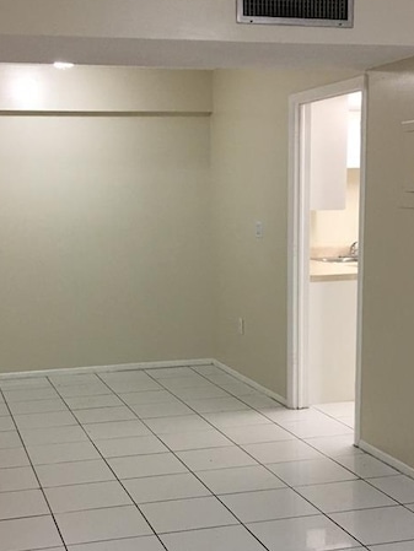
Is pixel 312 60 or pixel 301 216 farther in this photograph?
pixel 301 216

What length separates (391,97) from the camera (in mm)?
4090

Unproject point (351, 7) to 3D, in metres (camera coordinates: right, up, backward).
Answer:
(0.58, 1.08, -3.52)

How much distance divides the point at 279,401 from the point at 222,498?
1.77m

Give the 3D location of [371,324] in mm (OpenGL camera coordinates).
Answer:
(847, -256, -4315)

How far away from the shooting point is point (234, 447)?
4512 millimetres

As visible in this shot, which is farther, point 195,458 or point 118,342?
point 118,342

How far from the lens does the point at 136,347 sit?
656cm

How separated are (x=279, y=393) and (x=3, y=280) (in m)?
2.24

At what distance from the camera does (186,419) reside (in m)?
5.12

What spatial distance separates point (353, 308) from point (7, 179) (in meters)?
2.68

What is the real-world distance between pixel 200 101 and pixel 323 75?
6.23 ft

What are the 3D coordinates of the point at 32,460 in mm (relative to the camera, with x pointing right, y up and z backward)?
(-915, -971, -4287)

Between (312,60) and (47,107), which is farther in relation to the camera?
(47,107)

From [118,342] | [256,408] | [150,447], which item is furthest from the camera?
[118,342]

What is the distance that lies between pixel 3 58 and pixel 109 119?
281 centimetres

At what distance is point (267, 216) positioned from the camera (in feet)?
18.1

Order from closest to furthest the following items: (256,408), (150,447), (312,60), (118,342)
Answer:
(312,60) < (150,447) < (256,408) < (118,342)

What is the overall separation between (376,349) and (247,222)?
1850 millimetres

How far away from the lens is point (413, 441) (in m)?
3.99

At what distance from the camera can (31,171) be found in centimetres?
620

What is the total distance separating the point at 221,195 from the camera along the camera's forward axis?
6.36m

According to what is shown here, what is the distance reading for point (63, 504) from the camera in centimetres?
366
